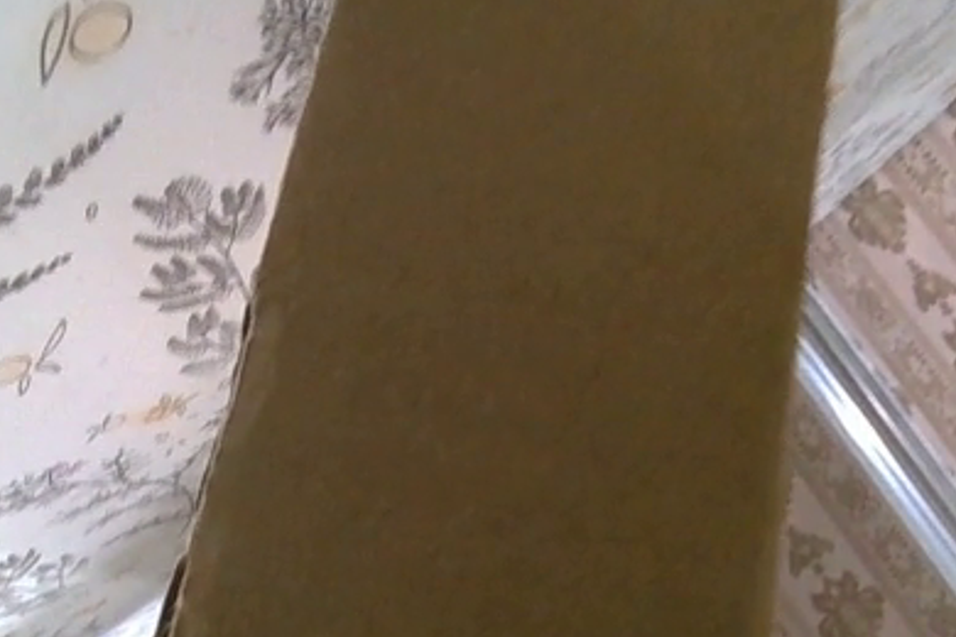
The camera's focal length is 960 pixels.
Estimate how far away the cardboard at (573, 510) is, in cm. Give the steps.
Actual size ≈ 5.1 cm
Endpoints: (224, 436), (770, 553)
Size in pixels = √((770 − 224)² + (553 − 436)²) = 558 px
Distance from the camera = focal length × actual size / size in pixels = 960 × 5.1 / 558 = 8.8 cm
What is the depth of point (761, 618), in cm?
8.7
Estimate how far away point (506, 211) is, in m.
0.092
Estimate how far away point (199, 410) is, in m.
0.235
